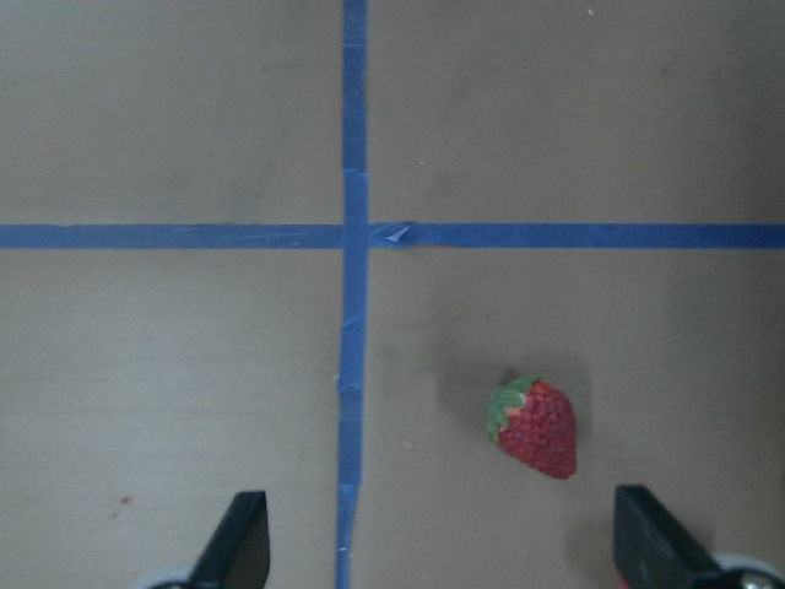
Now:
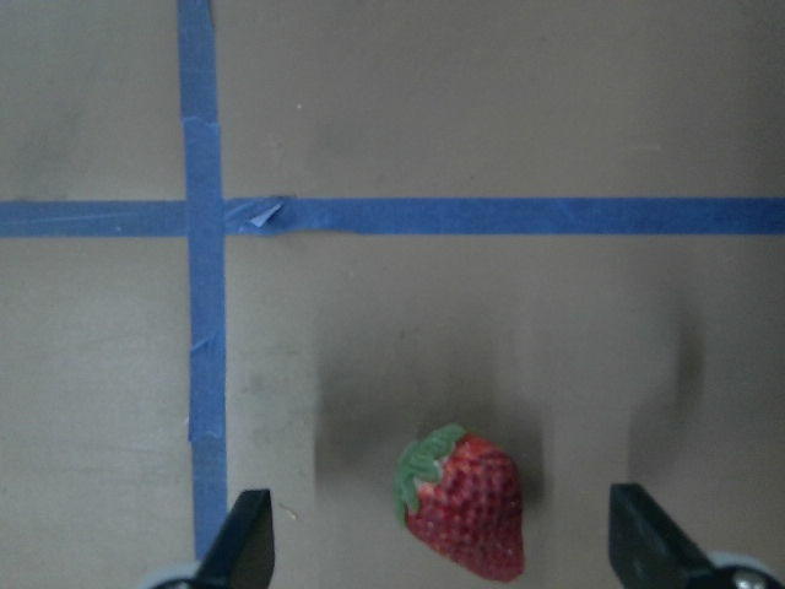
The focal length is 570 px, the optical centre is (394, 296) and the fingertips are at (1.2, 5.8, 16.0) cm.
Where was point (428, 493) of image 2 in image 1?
[515, 413]
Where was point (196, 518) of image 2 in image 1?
[340, 447]
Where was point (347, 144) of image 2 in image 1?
[453, 187]
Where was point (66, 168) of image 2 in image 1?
[261, 202]
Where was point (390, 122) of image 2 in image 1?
[482, 173]
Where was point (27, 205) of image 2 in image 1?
[233, 227]
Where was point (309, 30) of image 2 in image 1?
[430, 113]
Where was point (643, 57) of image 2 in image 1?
[651, 131]
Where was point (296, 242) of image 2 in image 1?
[417, 252]
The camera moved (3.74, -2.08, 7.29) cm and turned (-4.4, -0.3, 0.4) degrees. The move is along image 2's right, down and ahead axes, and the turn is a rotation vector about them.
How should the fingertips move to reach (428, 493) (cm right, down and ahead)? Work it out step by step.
Same point in image 1: (515, 413)
Lens distortion: small
With the camera's turn undone = (515, 413) rotated by (4.4, 0.3, -0.4) degrees = (517, 367)
Disparity in y = 367 − 493 = -126 px
Pixels from centre = 367 − 296 = 71 px
Depth = (focal length × move down − pixels from centre × move ahead) ÷ disparity = (570 × (-2.08) − 71 × 7.29) ÷ (-126) = (-1185.6 − 517.59) ÷ (-126) = -1703.19 ÷ (-126) = 13.5 cm
Right of the camera = (x − centre x) × depth ÷ focal length = (428 − 394) × 13.5 ÷ 570 = 0.8 cm
Down from the camera = (y − centre y) × depth ÷ focal length = (493 − 296) × 13.5 ÷ 570 = 4.7 cm
Offset = (right, down, depth) − fingertips = (0.8, 4.7, 13.5) − (1.2, 5.8, 16.0) = (-0.4, -1.1, -2.5) cm
Between the fingers? maybe
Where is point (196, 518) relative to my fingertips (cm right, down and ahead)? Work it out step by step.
Same point in image 1: (340, 447)
Lens distortion: small
With the camera's turn undone = (340, 447) rotated by (4.4, 0.3, -0.4) degrees = (345, 401)
Disparity in x = 345 − 196 = 149 px
Pixels from centre = 345 − 394 = -49 px
Depth = (focal length × move right − pixels from centre × move ahead) ÷ disparity = (570 × 3.74 − (-49) × 7.29) ÷ 149 = (2131.8 − (-357.21)) ÷ 149 = 2489.01 ÷ 149 = 16.7 cm
Right of the camera = (x − centre x) × depth ÷ focal length = (196 − 394) × 16.7 ÷ 570 = -5.8 cm
Down from the camera = (y − centre y) × depth ÷ focal length = (518 − 296) × 16.7 ÷ 570 = 6.5 cm
Offset = (right, down, depth) − fingertips = (-5.8, 6.5, 16.7) − (1.2, 5.8, 16.0) = (-7.0, 0.7, 0.7) cm
Between the fingers? no
